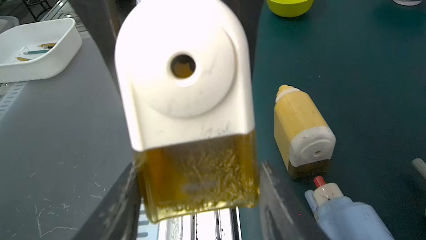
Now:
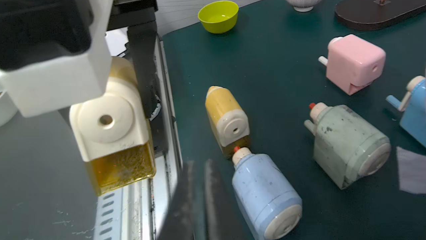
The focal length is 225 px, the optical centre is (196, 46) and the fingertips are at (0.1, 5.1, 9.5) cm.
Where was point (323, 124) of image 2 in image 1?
out of view
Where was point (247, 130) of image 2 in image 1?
[330, 155]
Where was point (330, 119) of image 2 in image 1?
out of view
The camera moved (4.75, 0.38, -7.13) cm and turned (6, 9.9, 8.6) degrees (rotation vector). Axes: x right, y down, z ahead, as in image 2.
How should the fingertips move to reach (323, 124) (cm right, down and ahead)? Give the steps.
In image 1: out of view, so can't triangulate
Depth ≈ 28.9 cm
Right of the camera ≈ 16.2 cm
Down from the camera ≈ 9.3 cm
Offset = (right, down, depth) - fingertips = (16.2, 9.3, 28.9) - (0.1, 5.1, 9.5) = (16.1, 4.2, 19.4) cm
Between the fingers? no
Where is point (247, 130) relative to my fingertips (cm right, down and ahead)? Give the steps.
In image 1: (330, 155)
Lens distortion: small
Corrected for the turn = (330, 155) rotated by (-6, -9.9, -8.6) degrees = (302, 156)
Shift in x = 302 - 247 = 55 px
Pixels from centre = 302 - 196 = 106 px
Depth = (focal length * move right - pixels from centre * move ahead) / shift = (225 * 4.75 - 106 * (-7.13)) / 55 = (1068.75 - (-755.78)) / 55 = 1824.53 / 55 = 33.2 cm
Right of the camera ≈ 7.5 cm
Down from the camera ≈ 11.6 cm
Offset = (right, down, depth) - fingertips = (7.5, 11.6, 33.2) - (0.1, 5.1, 9.5) = (7.4, 6.5, 23.7) cm
Between the fingers? no
